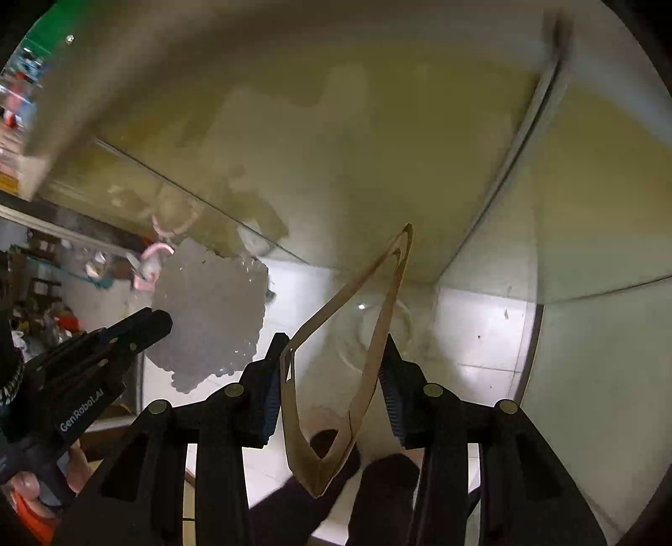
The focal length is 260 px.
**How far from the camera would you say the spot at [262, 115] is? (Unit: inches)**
4.5 in

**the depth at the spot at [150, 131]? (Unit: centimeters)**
12.8 cm

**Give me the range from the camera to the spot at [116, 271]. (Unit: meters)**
0.921 m

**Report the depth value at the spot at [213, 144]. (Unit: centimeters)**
14.8 cm

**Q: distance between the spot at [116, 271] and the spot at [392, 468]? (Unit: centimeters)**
136.0 cm

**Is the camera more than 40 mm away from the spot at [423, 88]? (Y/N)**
Y

